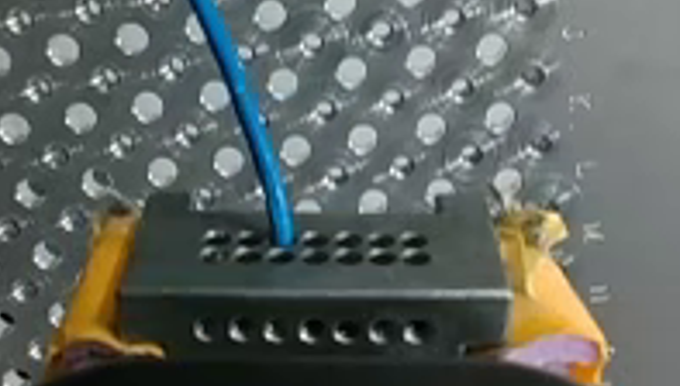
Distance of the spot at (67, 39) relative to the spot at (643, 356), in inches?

I get 8.5 in.

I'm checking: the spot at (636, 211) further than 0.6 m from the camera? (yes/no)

No

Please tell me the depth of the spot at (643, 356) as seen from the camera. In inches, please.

It's 14.0 in away.

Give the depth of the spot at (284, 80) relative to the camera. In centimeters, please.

Close to 32.4 cm.

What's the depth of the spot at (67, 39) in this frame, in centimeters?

The depth is 30.6 cm.

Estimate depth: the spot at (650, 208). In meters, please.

About 0.339 m from the camera.

